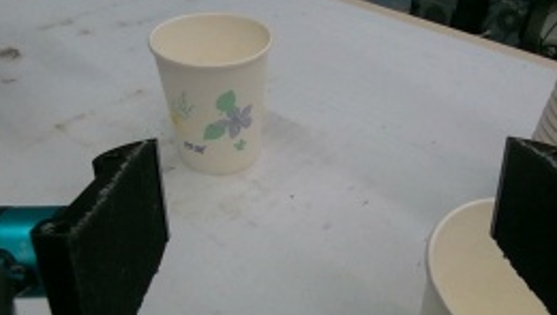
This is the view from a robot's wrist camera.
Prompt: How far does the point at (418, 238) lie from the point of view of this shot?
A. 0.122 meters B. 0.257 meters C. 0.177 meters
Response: B.

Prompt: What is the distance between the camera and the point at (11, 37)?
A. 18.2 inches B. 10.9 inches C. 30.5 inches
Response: A.

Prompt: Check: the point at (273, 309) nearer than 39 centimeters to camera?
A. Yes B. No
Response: A.

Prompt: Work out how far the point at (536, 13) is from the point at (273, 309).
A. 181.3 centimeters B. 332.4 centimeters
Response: A.

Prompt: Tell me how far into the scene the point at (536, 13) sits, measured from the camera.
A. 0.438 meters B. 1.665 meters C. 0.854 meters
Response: B.

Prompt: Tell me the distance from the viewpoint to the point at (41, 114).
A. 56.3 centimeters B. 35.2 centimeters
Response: B.

